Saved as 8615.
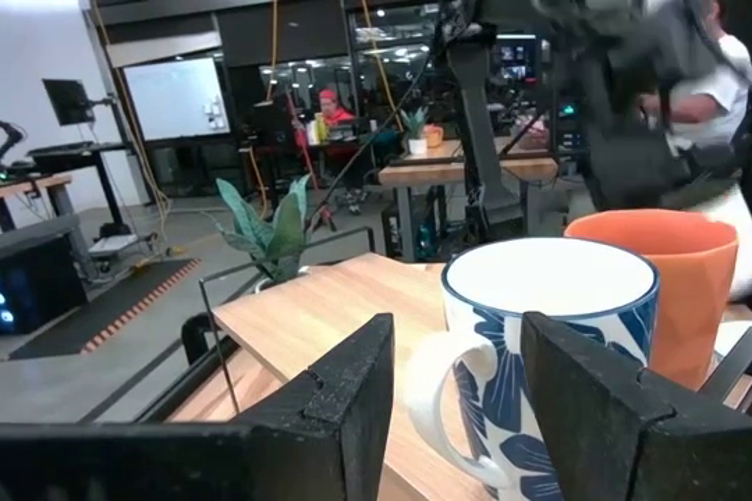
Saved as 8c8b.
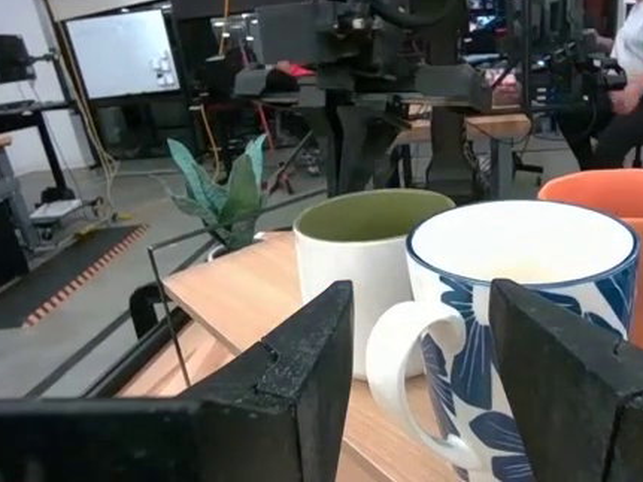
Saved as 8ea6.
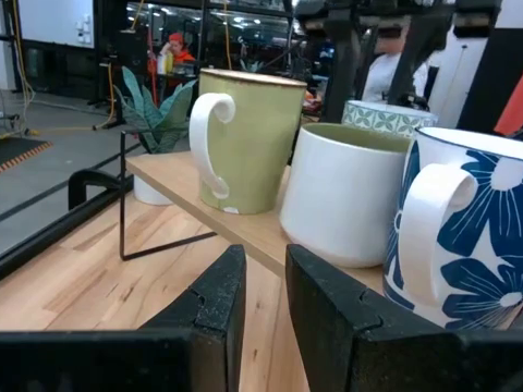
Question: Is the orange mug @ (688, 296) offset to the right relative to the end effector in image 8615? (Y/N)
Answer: Y

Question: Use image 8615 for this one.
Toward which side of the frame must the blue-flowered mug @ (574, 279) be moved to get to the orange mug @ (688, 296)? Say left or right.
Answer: Right

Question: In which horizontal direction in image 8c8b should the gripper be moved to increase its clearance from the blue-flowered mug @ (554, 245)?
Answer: Left

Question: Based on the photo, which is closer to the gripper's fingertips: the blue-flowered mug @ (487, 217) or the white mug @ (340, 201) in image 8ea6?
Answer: The blue-flowered mug

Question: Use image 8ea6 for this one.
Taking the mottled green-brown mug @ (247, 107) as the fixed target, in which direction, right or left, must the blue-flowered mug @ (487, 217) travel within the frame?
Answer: Left

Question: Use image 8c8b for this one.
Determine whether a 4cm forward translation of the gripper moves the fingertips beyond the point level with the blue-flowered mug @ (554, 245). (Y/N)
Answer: N

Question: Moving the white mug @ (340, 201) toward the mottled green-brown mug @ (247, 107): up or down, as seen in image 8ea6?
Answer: Up

